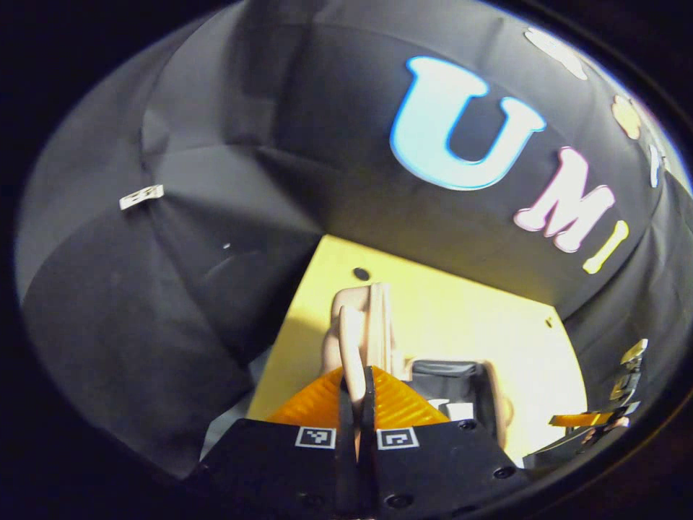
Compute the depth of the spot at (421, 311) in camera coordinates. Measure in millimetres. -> 588
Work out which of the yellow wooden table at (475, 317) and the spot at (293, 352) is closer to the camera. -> spot at (293, 352)
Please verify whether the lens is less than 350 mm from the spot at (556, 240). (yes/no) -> no
